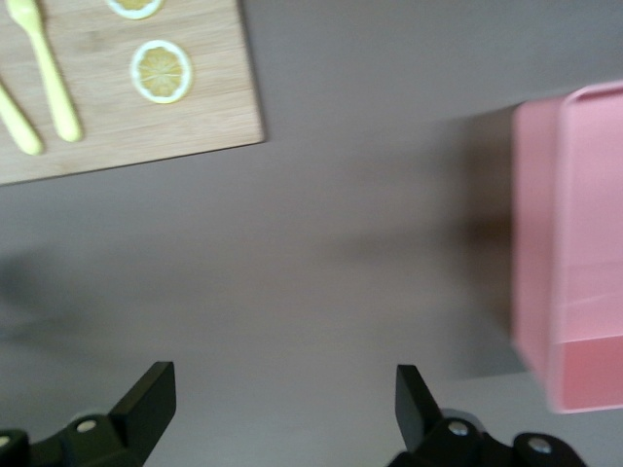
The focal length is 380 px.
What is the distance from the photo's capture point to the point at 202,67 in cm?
37.1

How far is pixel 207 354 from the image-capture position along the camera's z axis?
491mm

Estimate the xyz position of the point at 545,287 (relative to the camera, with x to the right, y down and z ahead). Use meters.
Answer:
(0.228, 0.052, 0.368)

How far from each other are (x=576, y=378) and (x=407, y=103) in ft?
1.18

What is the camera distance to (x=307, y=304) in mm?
465

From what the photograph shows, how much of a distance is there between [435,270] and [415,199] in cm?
9.2

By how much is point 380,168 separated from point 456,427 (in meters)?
0.34

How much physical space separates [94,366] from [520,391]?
1.869ft

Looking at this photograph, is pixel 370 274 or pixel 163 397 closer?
pixel 163 397

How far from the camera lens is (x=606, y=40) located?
370 millimetres

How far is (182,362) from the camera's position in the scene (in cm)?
49.5

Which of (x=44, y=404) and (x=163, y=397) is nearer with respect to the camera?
(x=163, y=397)

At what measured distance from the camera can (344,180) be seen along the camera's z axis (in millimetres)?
418

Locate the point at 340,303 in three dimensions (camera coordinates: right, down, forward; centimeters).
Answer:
(3.2, 8.4, 46.4)

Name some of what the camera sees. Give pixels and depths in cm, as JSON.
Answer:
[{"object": "bin", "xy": [575, 244], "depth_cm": 43.4}]

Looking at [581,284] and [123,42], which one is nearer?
[123,42]

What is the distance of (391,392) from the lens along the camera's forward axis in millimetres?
504

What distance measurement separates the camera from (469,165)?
0.41 m
